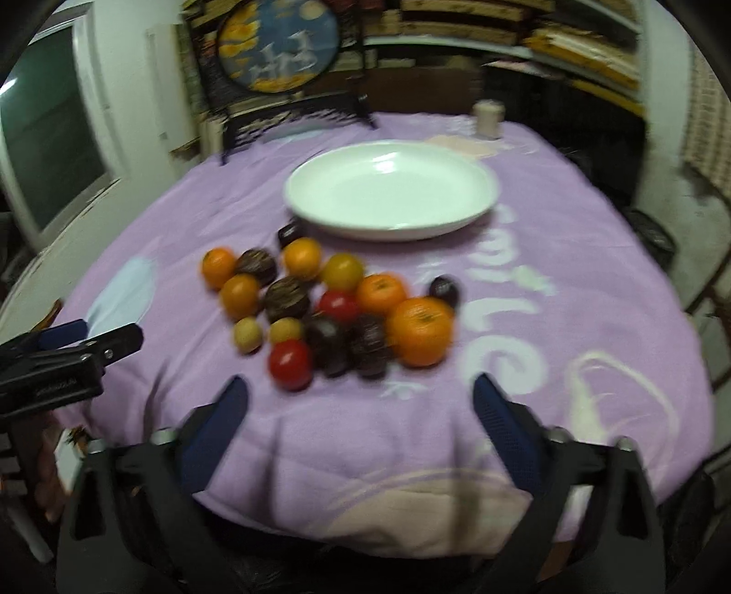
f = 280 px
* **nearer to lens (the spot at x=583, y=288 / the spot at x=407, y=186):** The spot at x=583, y=288
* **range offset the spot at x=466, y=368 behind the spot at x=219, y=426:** 9.7 cm
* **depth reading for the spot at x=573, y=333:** 18.1 cm
